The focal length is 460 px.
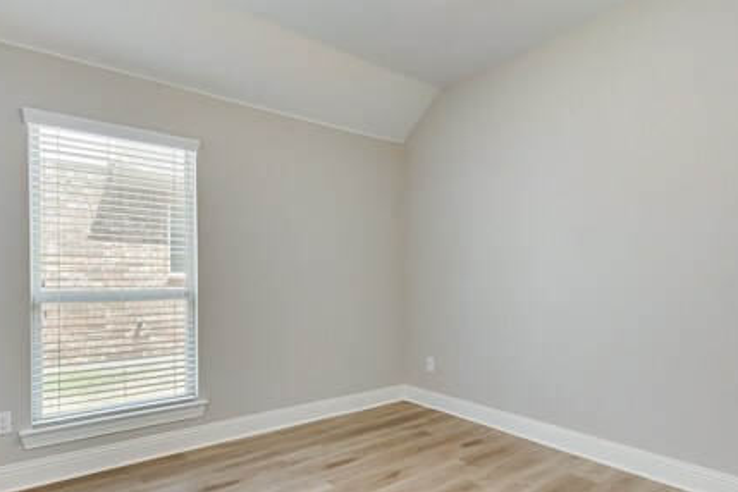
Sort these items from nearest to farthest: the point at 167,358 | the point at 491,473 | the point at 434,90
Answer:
the point at 491,473 < the point at 167,358 < the point at 434,90

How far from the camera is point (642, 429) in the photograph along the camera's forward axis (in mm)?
2525

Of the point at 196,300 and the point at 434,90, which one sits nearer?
the point at 196,300

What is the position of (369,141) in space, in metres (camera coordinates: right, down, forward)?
(0.01, -0.89, 4.14)

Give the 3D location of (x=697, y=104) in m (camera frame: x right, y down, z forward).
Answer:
(1.73, -0.74, 2.43)

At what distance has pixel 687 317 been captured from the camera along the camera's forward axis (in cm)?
239

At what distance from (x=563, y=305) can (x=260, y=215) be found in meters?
2.21

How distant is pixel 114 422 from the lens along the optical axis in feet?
9.09

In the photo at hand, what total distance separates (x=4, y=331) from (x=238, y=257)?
53.0 inches

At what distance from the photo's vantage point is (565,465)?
265 cm

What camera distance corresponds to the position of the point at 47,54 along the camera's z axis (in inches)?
108

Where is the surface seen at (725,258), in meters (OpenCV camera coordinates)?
(1.80, 0.07, 2.26)

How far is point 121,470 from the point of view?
2.72 m

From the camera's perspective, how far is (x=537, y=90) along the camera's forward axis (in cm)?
324

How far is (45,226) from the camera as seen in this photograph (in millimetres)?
2667

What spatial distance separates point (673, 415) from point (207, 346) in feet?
9.43

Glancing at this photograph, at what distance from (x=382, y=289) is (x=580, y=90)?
85.9 inches

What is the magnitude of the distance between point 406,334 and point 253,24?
2706 millimetres

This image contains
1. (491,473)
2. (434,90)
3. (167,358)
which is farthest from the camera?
(434,90)

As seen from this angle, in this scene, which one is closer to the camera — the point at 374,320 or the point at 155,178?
the point at 155,178

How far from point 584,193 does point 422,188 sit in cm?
153

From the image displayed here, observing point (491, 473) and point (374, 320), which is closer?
point (491, 473)

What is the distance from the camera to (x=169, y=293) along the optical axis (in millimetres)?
3046
